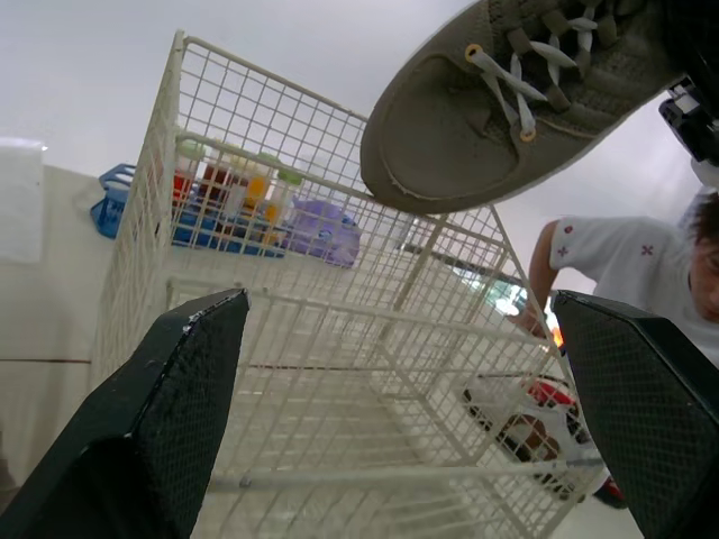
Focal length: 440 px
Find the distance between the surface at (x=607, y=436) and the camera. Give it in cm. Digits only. 8.2
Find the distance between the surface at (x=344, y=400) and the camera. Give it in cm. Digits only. 38.1
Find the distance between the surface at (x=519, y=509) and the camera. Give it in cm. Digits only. 31.0
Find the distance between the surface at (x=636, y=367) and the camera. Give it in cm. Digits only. 7.2
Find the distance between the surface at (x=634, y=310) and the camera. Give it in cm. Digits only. 8.0
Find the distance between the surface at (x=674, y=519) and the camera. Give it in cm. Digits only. 6.3
